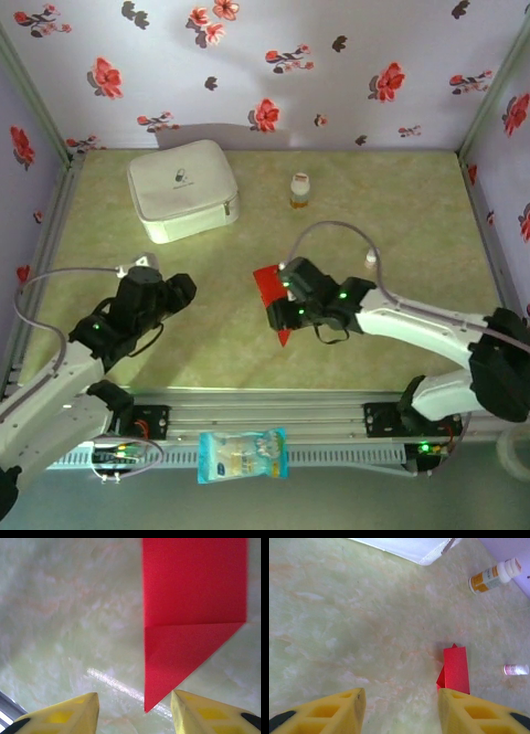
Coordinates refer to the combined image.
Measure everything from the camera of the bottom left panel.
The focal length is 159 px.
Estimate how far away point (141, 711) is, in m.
0.179
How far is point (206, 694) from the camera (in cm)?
15.8
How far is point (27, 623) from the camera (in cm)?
23.4
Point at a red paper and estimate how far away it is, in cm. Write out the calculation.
Position in the image: (191, 619)
Edges: (144, 625), (242, 625)
Size in the image = 242 − 144 = 98 px
Physical size ≈ 9.6 cm
Depth = focal length × physical size / size in the image = 159 × 9.6 / 98 = 15.6 cm
